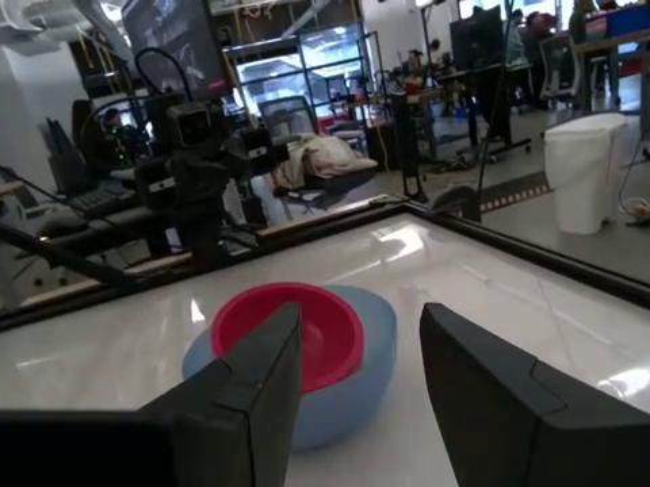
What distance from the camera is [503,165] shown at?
150.92 inches

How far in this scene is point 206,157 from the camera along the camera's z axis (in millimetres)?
576

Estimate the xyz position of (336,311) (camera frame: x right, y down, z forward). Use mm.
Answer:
(9, 57, 367)

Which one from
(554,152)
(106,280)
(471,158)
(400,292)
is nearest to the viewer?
(400,292)

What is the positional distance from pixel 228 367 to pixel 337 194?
7.963 ft

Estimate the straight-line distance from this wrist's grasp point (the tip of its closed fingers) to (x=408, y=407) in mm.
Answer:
259

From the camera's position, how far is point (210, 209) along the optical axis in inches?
28.14

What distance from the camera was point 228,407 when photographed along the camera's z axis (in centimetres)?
5.8

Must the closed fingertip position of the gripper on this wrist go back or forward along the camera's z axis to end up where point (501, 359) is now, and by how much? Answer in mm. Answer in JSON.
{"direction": "back", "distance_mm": 34}

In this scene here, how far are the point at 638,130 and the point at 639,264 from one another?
159.2cm

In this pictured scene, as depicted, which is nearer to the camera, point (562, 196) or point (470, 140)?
point (562, 196)

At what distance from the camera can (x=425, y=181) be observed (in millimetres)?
3650

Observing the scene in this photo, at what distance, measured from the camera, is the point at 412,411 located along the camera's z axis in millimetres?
332

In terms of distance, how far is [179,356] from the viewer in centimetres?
48.5

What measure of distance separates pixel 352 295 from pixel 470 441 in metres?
0.33

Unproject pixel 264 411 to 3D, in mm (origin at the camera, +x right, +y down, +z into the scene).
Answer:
(-9, 25, 65)

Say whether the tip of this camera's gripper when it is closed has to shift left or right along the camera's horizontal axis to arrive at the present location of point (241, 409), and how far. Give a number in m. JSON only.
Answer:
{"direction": "left", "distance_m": 0.020}

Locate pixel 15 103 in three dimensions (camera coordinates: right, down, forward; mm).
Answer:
(-2919, -1321, 4044)

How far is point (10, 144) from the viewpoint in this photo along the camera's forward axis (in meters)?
4.06

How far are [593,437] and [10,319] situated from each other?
827mm

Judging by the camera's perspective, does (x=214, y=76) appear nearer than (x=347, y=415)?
No

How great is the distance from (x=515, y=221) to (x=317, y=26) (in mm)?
3060

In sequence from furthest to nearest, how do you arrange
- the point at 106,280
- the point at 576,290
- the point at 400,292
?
the point at 106,280 → the point at 400,292 → the point at 576,290

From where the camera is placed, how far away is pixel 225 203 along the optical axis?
749 millimetres

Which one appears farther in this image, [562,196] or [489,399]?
[562,196]

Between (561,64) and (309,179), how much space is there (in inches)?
108.51

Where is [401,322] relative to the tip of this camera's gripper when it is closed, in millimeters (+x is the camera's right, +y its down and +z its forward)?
(71, 64, 349)
